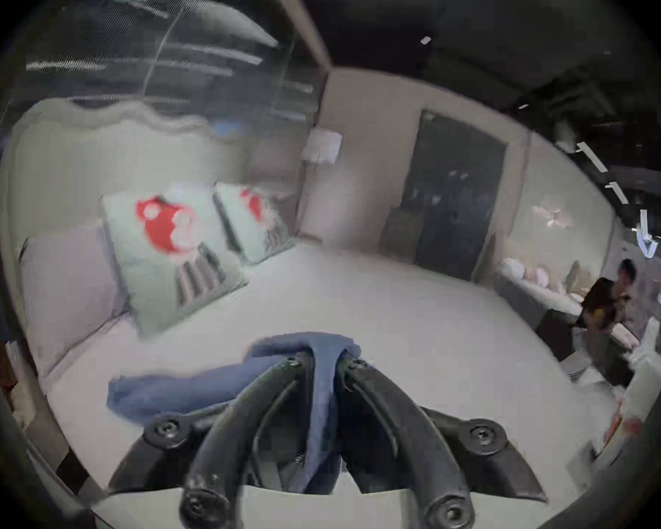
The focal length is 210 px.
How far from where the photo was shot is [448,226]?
2.604 m

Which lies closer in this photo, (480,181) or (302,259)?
(302,259)

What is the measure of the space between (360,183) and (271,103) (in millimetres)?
1598

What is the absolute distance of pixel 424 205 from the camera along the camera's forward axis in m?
2.588

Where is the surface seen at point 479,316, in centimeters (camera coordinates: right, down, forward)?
(70.5, 24.6, 80.2)

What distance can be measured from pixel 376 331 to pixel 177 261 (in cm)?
59.9

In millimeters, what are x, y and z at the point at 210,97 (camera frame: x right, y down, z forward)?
(-681, -946, 791)

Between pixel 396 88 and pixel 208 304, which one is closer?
pixel 208 304

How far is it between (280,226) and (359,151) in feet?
6.806

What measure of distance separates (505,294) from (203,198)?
301.2 cm

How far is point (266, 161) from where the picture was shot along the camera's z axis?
1642 millimetres

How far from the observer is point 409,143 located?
7.732 feet

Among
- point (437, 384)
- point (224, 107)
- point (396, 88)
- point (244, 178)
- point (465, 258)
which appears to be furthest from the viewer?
point (465, 258)

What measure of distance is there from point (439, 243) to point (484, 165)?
4.525 ft

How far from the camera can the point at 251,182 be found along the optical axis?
1.489 meters

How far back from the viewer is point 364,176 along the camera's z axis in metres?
2.618

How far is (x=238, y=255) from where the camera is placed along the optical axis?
0.881m

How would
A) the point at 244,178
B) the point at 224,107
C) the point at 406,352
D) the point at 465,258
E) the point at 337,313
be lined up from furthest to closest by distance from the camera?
the point at 465,258 → the point at 244,178 → the point at 224,107 → the point at 337,313 → the point at 406,352

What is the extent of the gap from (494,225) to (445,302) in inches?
100.50

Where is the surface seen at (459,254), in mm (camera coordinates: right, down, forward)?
(1910, -146, 2685)

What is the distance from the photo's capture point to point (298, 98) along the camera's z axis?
1.769 m

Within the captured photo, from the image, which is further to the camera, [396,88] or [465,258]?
[465,258]

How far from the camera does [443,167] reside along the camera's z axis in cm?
235.6
